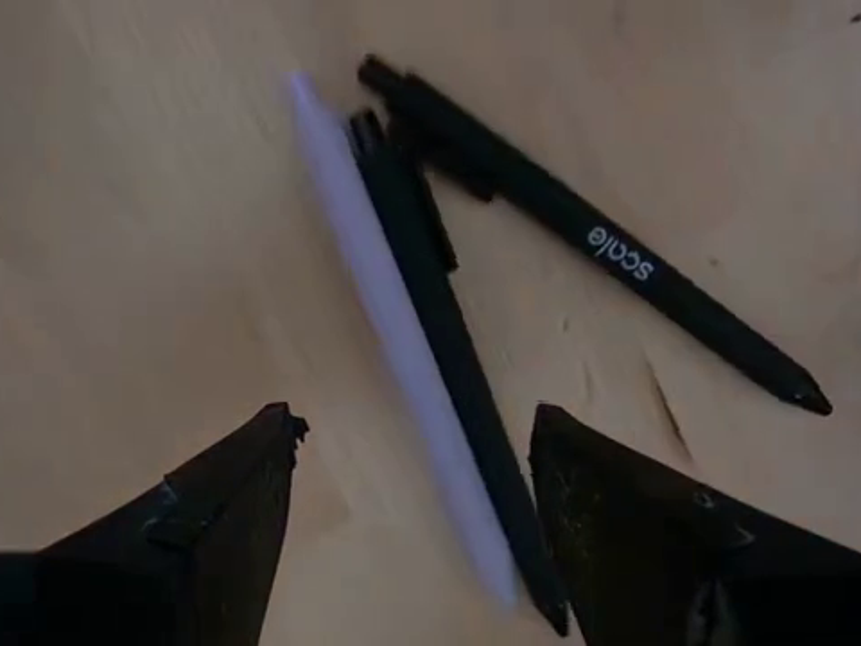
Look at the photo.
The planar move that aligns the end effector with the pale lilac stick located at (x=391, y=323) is 0.0 centimeters to the left and 0.3 centimeters up.
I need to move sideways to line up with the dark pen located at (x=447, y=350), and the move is 1.4 centimeters to the right.
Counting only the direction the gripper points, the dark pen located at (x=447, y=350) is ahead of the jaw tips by 4.2 centimeters.
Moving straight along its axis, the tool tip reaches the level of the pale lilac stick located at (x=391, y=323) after 4.5 centimeters.
